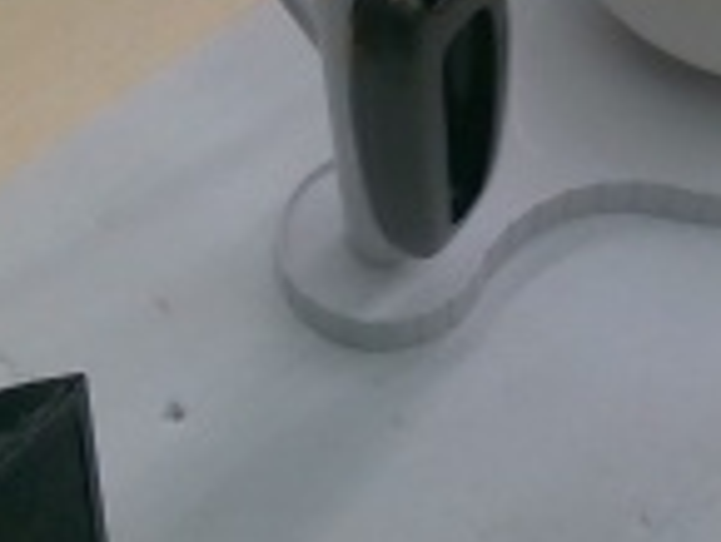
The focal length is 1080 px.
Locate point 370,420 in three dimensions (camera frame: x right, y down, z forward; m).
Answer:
(0.004, 0.040, 0.291)

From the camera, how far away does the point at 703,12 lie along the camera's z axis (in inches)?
10.94

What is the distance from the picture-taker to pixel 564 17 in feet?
1.11

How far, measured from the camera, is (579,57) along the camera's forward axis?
1.082 ft

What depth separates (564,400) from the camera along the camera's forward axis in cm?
29.1

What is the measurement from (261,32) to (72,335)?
0.382 ft

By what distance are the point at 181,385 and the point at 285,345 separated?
0.03 metres

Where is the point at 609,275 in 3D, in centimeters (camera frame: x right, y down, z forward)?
(7.3, 0.1, 31.0)

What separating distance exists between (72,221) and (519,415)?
140 millimetres

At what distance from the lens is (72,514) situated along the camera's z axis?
3.57 inches

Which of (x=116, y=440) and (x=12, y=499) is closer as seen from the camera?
(x=12, y=499)

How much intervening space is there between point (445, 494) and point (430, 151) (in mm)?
95

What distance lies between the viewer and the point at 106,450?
291 mm

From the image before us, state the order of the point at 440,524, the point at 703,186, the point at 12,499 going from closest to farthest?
the point at 12,499, the point at 440,524, the point at 703,186

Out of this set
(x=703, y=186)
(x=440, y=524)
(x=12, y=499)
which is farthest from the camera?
(x=703, y=186)

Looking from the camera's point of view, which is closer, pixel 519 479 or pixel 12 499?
pixel 12 499

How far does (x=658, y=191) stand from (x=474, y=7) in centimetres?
11.8

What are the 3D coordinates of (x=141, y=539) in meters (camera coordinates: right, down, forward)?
(-0.054, 0.068, 0.278)

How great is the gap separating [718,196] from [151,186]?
166 mm

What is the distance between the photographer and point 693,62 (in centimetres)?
29.9

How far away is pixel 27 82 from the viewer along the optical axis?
37.3cm

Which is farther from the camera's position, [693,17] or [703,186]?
[703,186]

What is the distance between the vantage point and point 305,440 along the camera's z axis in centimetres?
28.9
